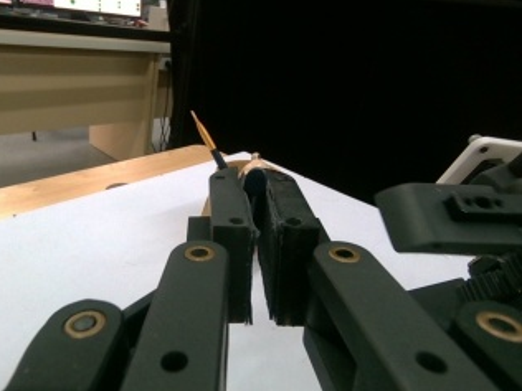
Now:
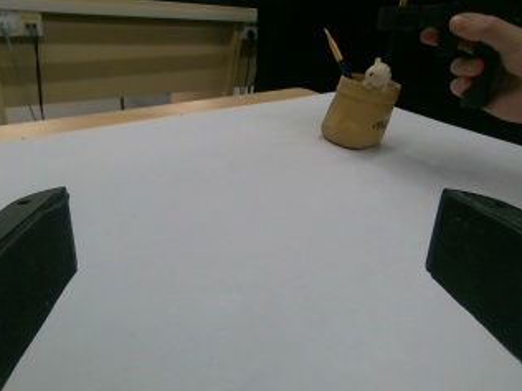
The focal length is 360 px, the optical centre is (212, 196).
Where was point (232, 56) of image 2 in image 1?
[149, 88]
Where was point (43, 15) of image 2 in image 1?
out of view
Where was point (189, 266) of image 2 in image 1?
out of view
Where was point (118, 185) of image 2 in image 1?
out of view
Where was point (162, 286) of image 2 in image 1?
out of view
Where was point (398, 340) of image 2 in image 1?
out of view
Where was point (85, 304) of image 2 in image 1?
out of view
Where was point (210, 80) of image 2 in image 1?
[126, 111]
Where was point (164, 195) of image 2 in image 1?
out of view
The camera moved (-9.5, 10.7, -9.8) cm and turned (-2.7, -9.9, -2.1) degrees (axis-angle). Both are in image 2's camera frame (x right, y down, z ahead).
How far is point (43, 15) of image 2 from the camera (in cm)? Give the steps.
Same point in image 1: out of view, so can't triangulate
Depth by eye ≈ 135.8 cm
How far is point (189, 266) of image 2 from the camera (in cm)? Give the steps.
Same point in image 1: out of view, so can't triangulate
Depth by eye ≈ 23.5 cm
